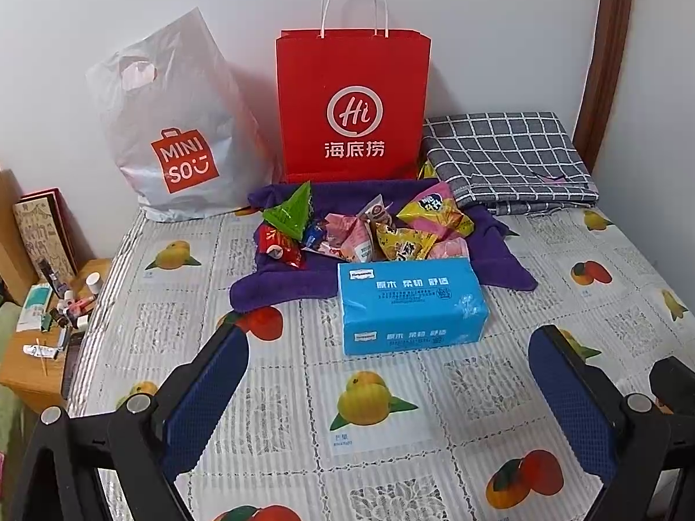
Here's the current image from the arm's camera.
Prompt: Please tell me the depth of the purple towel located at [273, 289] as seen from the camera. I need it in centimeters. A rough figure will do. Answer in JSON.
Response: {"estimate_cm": 41}

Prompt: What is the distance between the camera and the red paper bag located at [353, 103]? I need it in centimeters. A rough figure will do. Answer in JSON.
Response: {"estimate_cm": 51}

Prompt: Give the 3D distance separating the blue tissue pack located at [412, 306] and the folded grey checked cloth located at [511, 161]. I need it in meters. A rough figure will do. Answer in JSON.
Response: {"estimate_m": 0.42}

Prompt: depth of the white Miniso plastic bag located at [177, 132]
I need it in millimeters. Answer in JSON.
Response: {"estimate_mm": 432}

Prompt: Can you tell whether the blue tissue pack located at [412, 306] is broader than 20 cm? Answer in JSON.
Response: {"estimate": false}

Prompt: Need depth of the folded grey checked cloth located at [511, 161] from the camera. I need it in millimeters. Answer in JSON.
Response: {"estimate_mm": 650}

